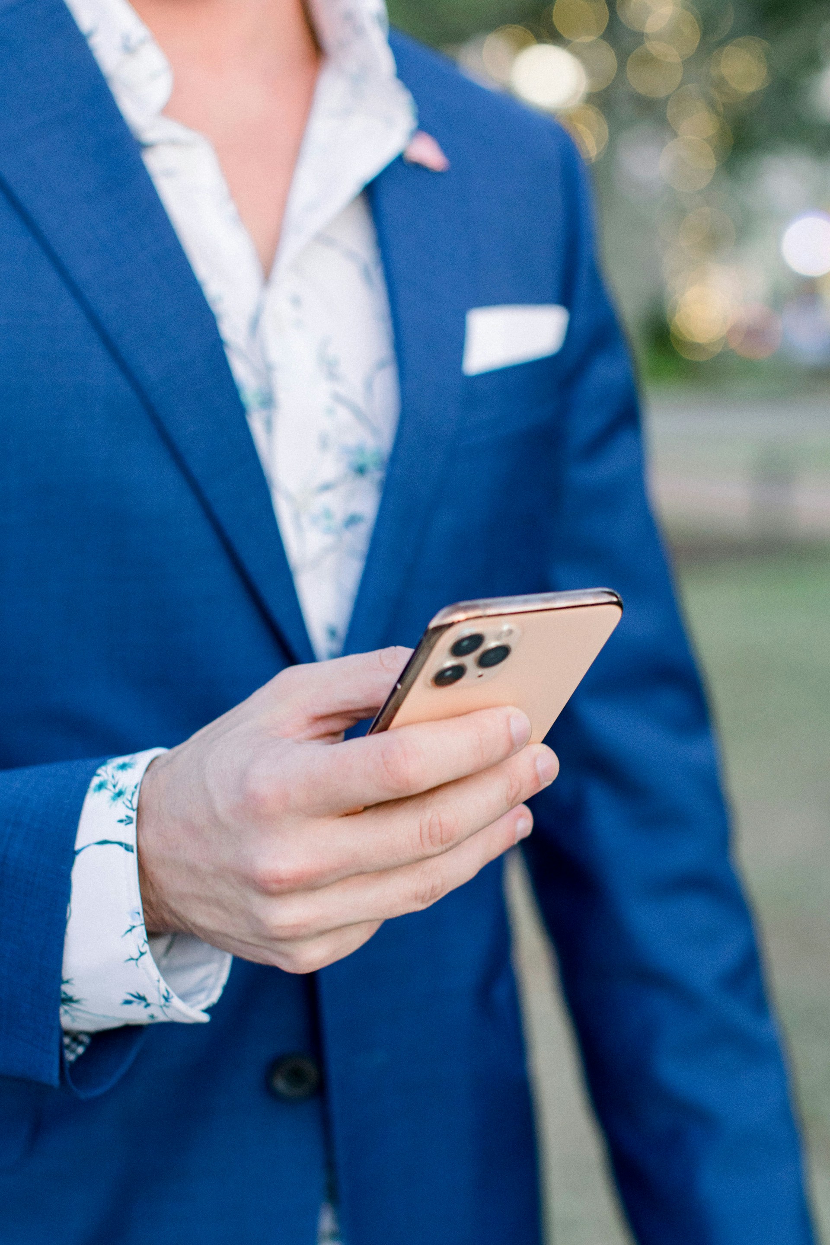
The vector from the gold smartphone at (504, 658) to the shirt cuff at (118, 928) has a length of 18.3 cm.
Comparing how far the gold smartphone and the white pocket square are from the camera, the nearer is the gold smartphone.
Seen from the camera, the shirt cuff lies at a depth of 66.7 cm.
